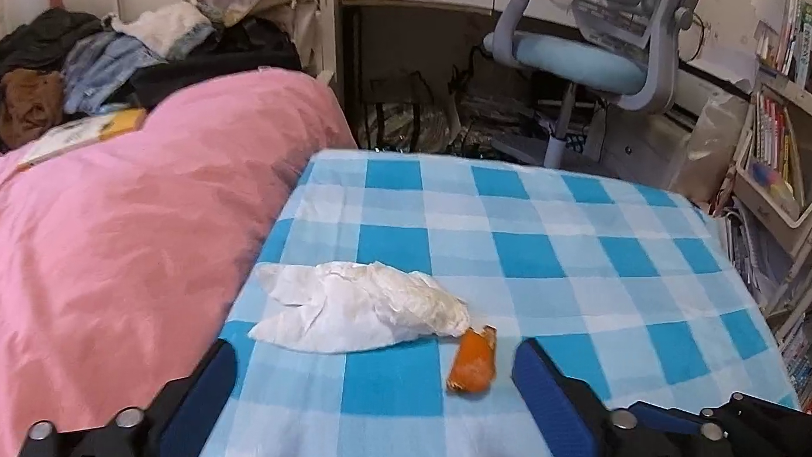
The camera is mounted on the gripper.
1. Measure longest side of the white tissue. (Unit: cm) Roughly is fine. Leave out the unit.
12
2. Find the depth of the pink quilt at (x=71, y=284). (Unit: cm) Roughly is fine. Leave out the unit.
18
